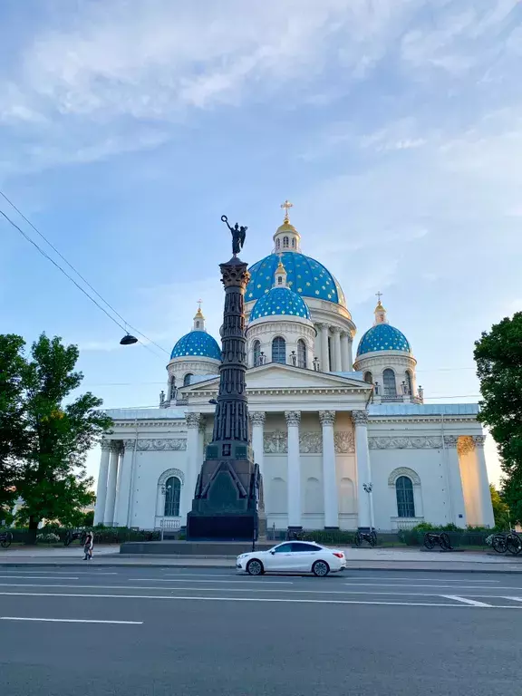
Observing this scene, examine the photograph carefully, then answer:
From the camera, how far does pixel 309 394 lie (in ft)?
132

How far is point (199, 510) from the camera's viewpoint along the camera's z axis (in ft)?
71.1

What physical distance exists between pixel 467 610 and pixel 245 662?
4939 mm

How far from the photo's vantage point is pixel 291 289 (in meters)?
55.3

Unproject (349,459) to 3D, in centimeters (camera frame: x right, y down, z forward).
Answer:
(698, 884, 4212)

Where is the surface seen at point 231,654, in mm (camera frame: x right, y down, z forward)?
(-317, 3307, 5746)

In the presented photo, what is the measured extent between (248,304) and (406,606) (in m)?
47.9

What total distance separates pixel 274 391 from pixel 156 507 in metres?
16.2

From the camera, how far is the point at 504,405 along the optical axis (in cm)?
2870

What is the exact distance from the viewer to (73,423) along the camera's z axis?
33969 mm

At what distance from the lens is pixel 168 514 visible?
4653 cm

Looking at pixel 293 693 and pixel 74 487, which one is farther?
pixel 74 487

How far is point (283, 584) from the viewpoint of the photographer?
12805 millimetres

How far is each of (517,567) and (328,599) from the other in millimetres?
12592

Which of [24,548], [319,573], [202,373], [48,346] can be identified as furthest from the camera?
[202,373]

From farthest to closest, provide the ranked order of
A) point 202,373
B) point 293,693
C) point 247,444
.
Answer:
1. point 202,373
2. point 247,444
3. point 293,693

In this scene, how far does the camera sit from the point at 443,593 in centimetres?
1120

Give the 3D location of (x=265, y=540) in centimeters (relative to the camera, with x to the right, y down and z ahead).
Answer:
(18, 835, 2312)

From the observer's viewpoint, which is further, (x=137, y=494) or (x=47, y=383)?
(x=137, y=494)

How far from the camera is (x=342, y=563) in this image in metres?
15.1

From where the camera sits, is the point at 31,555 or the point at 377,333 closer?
the point at 31,555

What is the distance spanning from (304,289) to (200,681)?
52.6m

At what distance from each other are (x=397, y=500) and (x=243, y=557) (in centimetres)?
3089
